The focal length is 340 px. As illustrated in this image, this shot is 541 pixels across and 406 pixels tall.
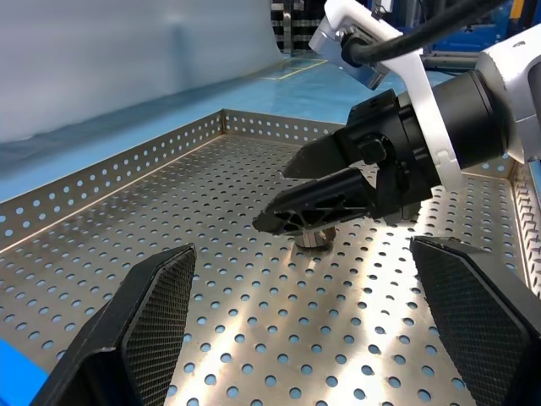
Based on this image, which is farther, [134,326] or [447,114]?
[447,114]

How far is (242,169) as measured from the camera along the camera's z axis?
411 millimetres

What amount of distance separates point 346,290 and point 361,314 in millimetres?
22

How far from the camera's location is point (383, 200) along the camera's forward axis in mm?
169

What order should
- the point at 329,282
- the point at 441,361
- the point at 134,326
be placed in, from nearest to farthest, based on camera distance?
the point at 134,326
the point at 441,361
the point at 329,282

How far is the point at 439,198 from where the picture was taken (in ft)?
1.104

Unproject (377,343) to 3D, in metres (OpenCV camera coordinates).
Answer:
(0.062, 0.082, 0.197)

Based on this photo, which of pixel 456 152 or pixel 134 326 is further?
pixel 456 152

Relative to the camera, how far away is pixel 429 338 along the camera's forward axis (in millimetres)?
199

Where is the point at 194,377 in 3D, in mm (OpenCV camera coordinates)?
(-42, 94, 182)

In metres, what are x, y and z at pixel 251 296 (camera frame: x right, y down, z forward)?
(-0.014, 0.063, 0.232)

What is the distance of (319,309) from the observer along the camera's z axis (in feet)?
0.725

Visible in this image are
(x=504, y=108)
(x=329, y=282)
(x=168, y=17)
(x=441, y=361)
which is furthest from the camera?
(x=168, y=17)

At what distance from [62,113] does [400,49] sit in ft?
2.052

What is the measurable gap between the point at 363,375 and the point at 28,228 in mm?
299

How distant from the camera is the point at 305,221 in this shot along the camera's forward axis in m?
0.194

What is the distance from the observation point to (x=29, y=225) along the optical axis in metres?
0.298

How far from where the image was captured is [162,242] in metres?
0.288

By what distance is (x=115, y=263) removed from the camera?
265mm

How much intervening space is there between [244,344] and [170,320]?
129mm

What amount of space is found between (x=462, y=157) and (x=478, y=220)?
0.169m

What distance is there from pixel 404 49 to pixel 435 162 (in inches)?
2.44

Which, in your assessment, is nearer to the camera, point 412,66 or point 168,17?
point 412,66
